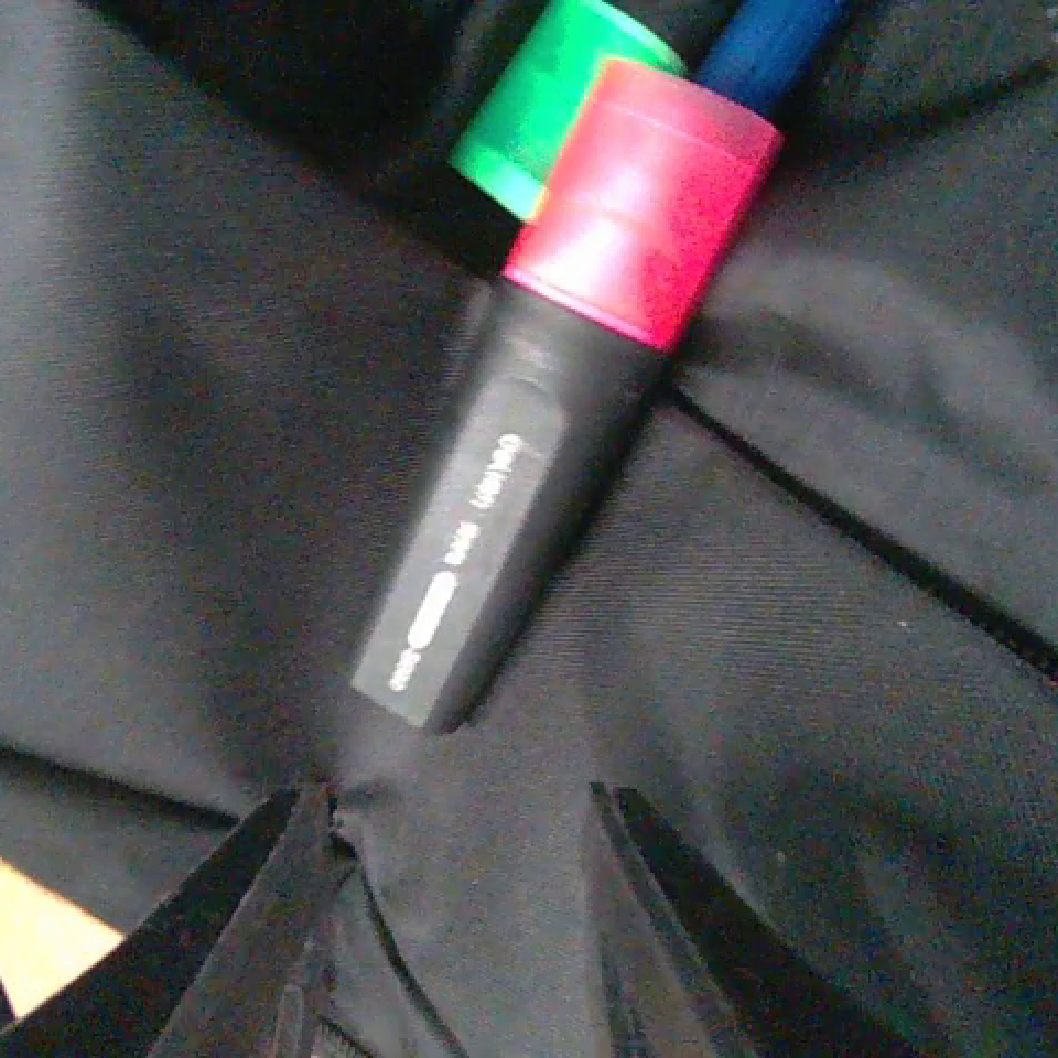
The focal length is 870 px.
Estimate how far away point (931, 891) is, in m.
0.114
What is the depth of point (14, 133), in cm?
11.5
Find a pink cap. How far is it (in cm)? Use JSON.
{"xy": [660, 166], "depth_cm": 11.3}
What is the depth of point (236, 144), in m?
0.124
